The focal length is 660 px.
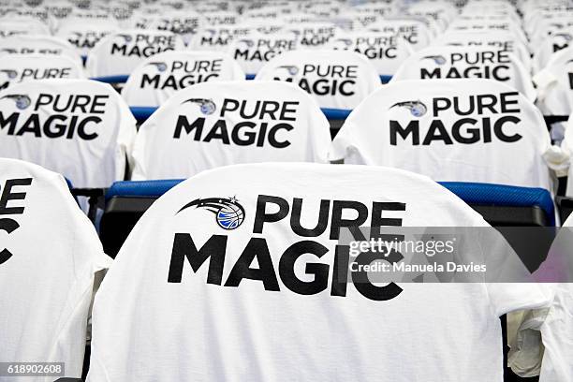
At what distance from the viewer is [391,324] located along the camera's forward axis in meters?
1.21

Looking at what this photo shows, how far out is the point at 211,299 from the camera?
49.1 inches

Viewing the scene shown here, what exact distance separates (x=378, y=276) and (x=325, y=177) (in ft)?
0.74

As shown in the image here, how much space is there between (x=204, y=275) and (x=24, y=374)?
1.33ft

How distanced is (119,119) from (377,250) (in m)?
1.38

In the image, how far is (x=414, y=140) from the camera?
81.9 inches

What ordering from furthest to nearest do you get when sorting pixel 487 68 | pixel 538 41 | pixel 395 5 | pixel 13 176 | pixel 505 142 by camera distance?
pixel 395 5, pixel 538 41, pixel 487 68, pixel 505 142, pixel 13 176

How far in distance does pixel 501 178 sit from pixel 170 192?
1.13 meters

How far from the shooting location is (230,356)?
1222mm

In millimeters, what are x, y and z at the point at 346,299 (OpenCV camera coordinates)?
(113, 203, 1229)

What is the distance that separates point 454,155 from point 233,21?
4.97m

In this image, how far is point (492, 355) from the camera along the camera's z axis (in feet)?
3.89

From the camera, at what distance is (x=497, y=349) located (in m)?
1.18

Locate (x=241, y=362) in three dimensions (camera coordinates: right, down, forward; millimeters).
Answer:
(-85, 320, 1224)

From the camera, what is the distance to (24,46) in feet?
13.9

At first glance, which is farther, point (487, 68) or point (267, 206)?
point (487, 68)

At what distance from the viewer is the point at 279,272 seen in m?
1.25

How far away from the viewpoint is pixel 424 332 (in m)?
1.20

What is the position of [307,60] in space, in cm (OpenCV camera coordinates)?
(10, -62, 310)

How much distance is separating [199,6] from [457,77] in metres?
6.01

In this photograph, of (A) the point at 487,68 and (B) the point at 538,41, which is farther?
(B) the point at 538,41

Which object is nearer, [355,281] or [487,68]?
[355,281]

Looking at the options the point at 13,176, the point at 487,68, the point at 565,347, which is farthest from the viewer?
the point at 487,68
